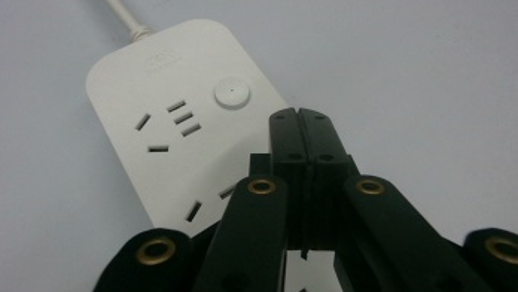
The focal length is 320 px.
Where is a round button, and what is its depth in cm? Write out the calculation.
Location: (231, 88)
Edge pixels: (215, 93), (249, 93)
Span in pixels = 249 - 215 = 34 px
Actual span ≈ 1.4 cm
Depth = focal length · actual span / span in pixels = 320 · 1.4 / 34 = 13.2 cm
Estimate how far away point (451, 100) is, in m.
0.17
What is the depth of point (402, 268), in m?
0.05
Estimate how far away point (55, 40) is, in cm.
17.9
